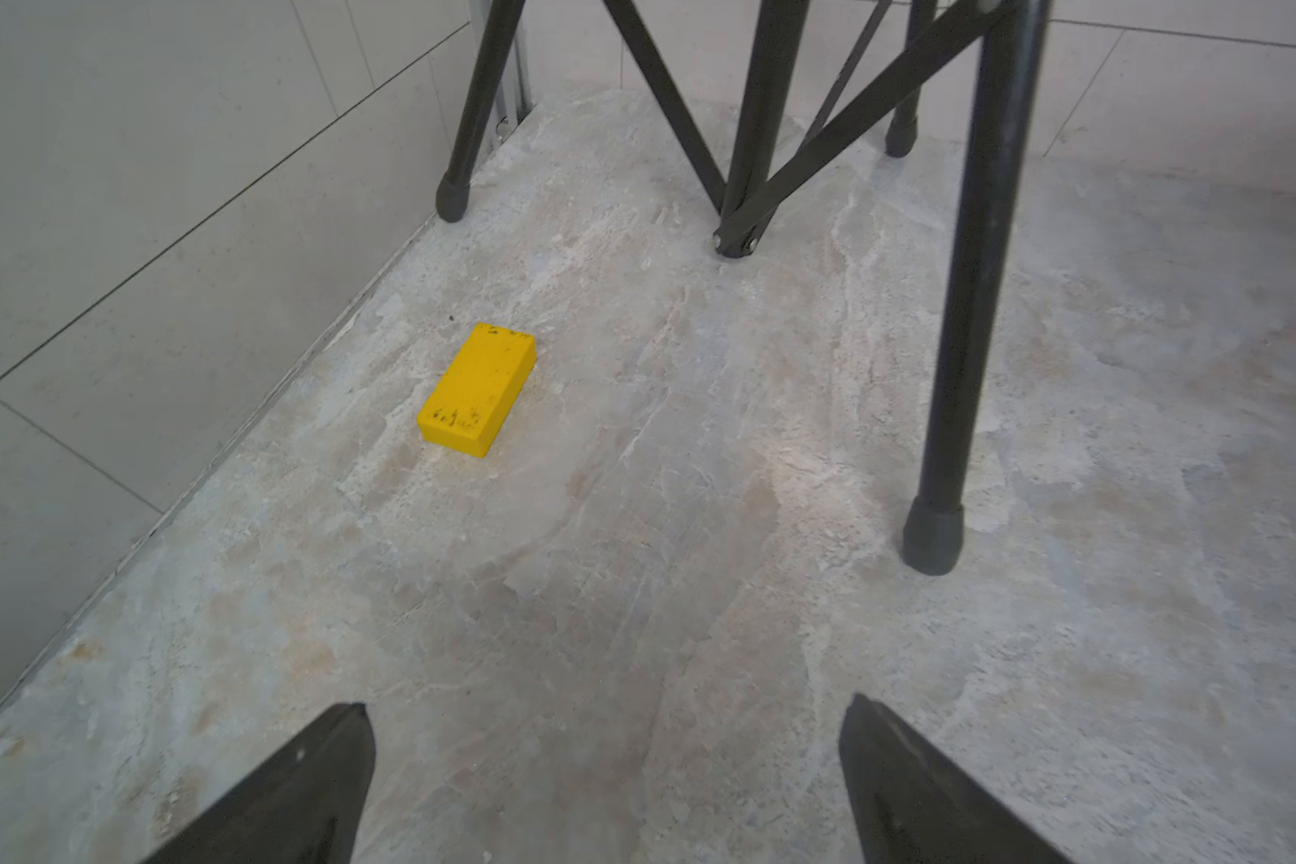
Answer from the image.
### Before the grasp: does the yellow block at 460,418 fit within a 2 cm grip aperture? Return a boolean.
false

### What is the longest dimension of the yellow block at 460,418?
6 cm.

